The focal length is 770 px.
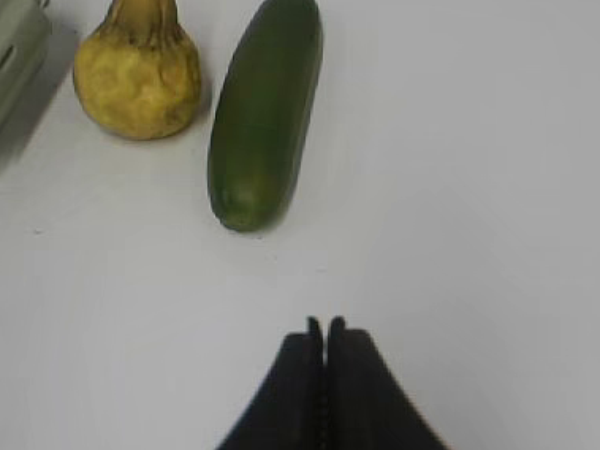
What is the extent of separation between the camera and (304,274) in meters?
0.39

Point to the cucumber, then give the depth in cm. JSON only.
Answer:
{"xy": [265, 108], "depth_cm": 40.8}

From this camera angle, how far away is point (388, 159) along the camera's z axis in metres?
0.43

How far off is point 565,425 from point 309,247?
0.486ft

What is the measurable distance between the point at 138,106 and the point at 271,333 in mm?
140

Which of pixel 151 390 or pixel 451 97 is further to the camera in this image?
pixel 451 97

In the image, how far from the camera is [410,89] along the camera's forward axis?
0.46m

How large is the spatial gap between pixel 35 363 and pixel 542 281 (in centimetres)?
24.6

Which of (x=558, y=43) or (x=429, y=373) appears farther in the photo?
(x=558, y=43)

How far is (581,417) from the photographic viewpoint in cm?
34.4

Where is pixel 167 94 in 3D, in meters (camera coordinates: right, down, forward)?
(-0.070, -0.069, 0.415)

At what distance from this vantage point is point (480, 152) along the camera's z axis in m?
0.43

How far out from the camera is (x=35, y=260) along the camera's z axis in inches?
15.67

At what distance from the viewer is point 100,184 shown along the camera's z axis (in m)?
0.42

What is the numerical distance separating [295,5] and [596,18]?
19.7 cm

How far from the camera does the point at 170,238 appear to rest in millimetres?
404

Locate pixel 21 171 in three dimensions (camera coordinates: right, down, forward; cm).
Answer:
(-15.1, -2.9, 43.1)
